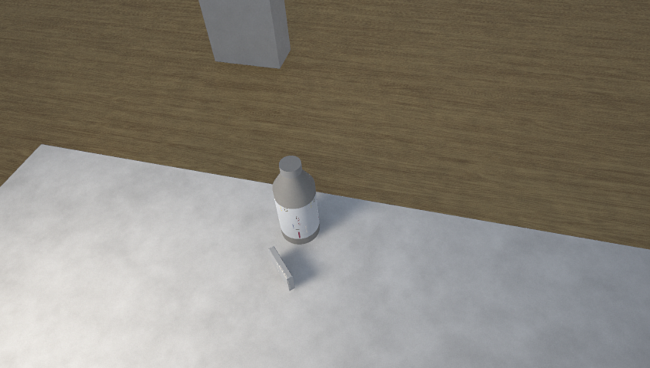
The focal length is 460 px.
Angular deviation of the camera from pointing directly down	42 degrees
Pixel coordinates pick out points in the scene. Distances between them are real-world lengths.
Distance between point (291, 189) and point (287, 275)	4.6in
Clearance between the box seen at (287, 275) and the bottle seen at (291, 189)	1.3in
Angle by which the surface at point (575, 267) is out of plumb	90 degrees
